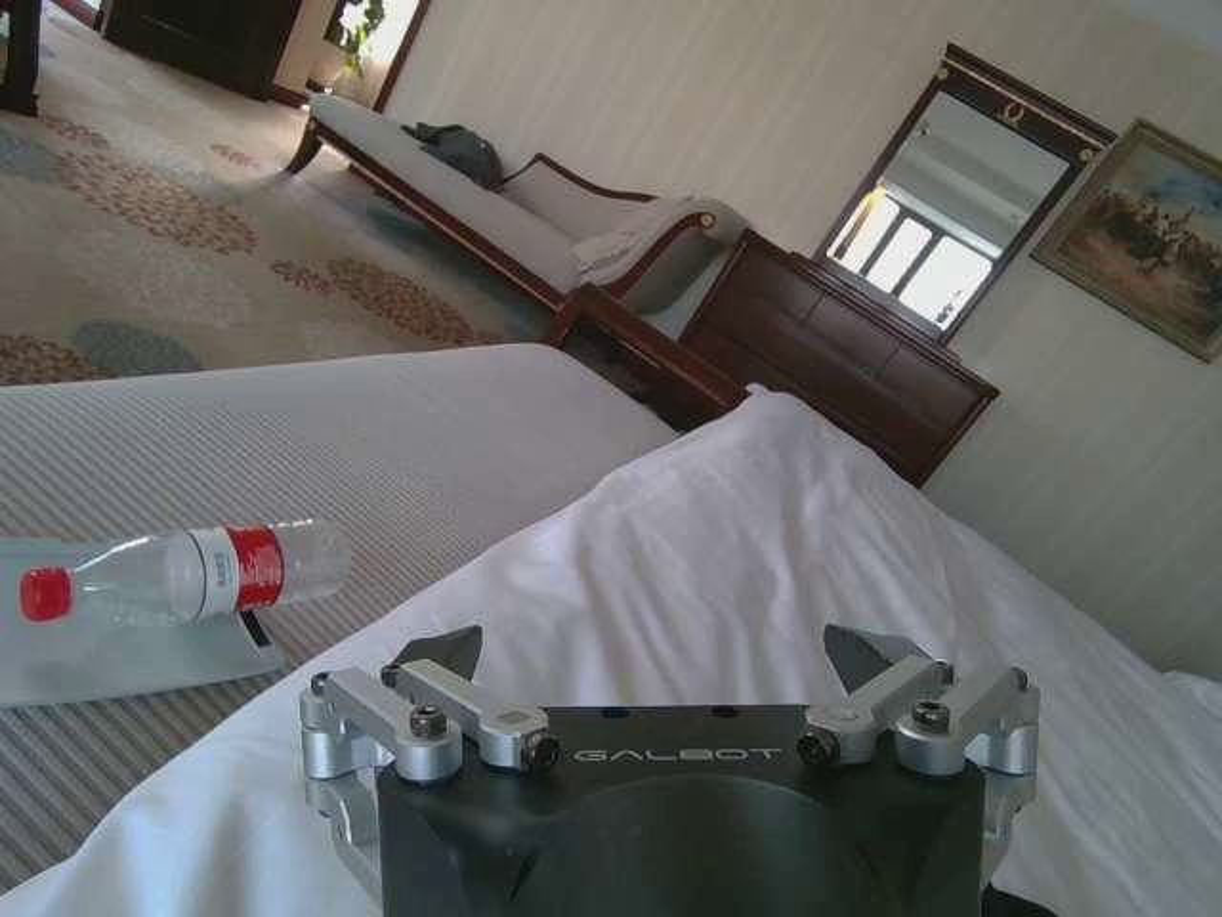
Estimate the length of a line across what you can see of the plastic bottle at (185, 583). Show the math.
Physical span ~ 6.1 cm
Edges: (177, 531), (192, 619)
Apparent span = sqrt((192 - 177)**2 + (619 - 531)**2) = 89 px
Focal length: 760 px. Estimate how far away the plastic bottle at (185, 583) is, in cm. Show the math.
Depth = focal length * physical span / apparent span = 760 * 6.1 / 89 = 52.1 cm
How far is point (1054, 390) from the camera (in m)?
3.141
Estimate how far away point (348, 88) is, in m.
4.707
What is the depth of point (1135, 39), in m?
2.848
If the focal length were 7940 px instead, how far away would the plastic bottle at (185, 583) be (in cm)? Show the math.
Depth = focal length * physical span / apparent span = 7940 * 6.1 / 89 = 544.2 cm
